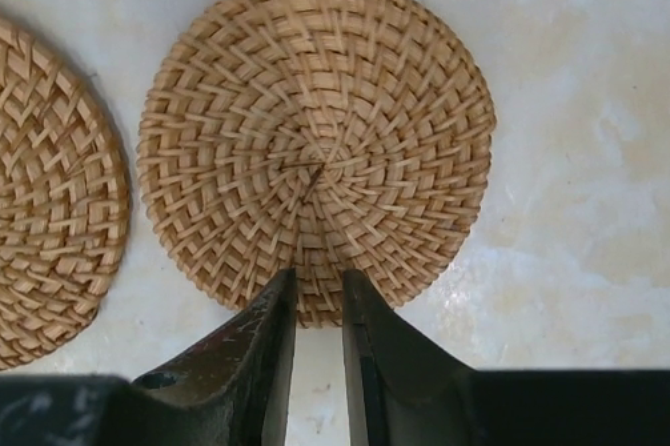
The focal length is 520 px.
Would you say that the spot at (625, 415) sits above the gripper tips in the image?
no
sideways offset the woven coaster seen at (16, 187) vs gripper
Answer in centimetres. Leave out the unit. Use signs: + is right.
-8.1
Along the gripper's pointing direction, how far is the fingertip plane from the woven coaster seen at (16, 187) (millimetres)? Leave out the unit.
14
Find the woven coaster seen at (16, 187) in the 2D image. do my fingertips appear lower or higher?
lower
